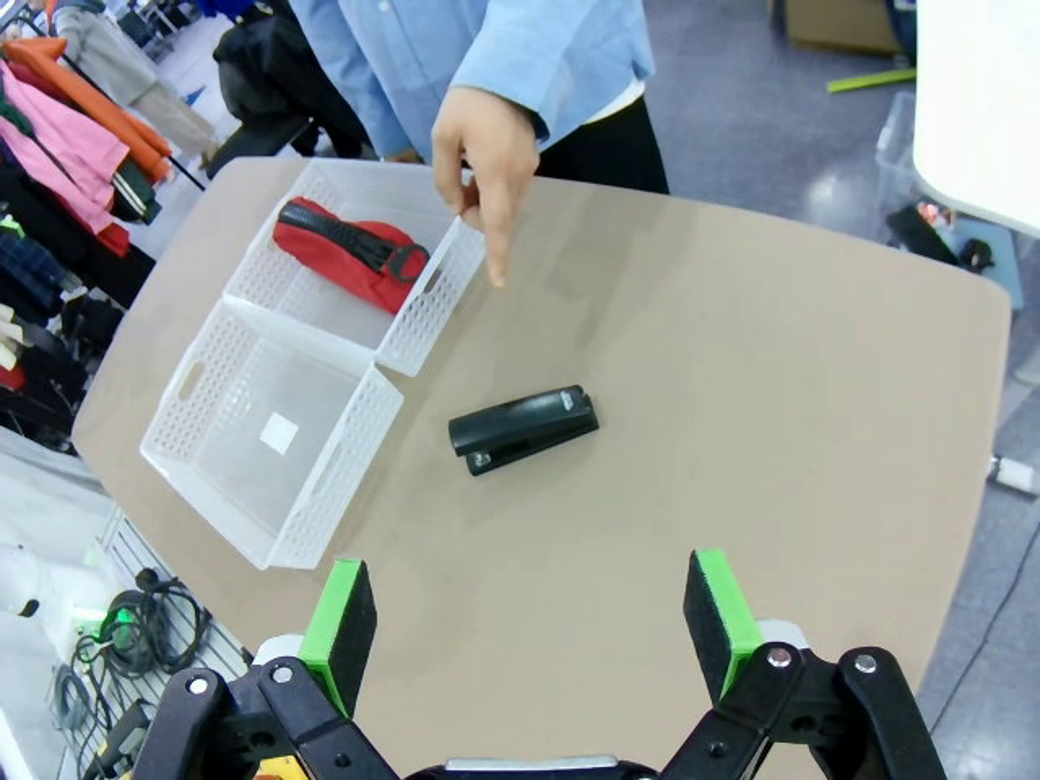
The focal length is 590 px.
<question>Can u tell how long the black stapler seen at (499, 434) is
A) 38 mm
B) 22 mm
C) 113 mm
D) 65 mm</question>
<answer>C</answer>
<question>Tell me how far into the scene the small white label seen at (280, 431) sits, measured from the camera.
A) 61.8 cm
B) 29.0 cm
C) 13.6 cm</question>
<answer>A</answer>
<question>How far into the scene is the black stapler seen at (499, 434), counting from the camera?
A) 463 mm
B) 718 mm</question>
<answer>A</answer>
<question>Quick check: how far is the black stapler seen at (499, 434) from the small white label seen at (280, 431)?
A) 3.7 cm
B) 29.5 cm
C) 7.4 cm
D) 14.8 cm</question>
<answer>B</answer>
